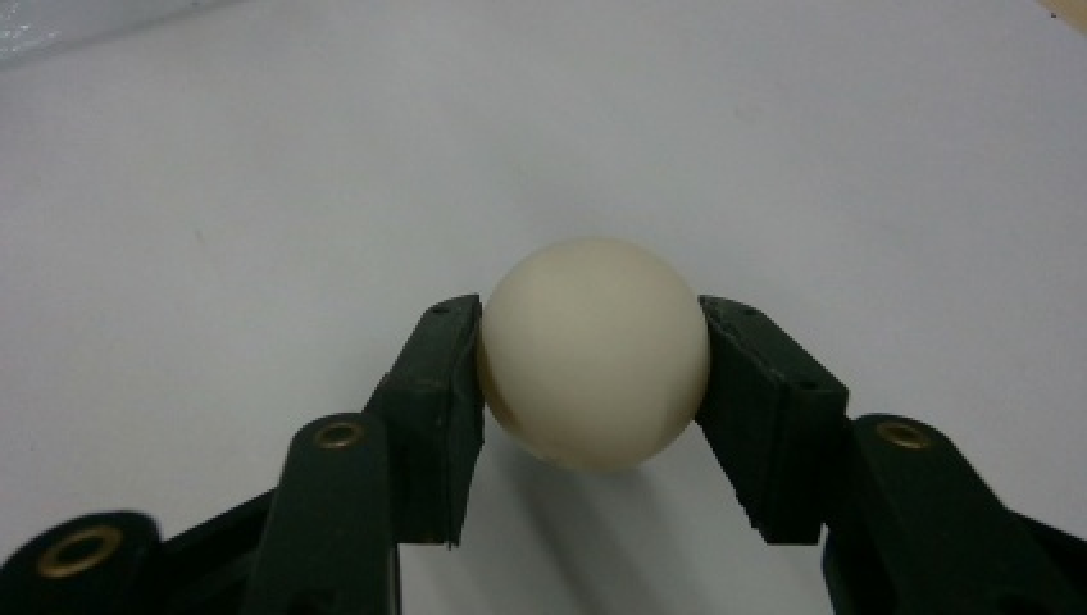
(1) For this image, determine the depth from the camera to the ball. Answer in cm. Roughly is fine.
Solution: Close to 8 centimetres.
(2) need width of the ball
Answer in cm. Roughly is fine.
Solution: Roughly 4 centimetres.
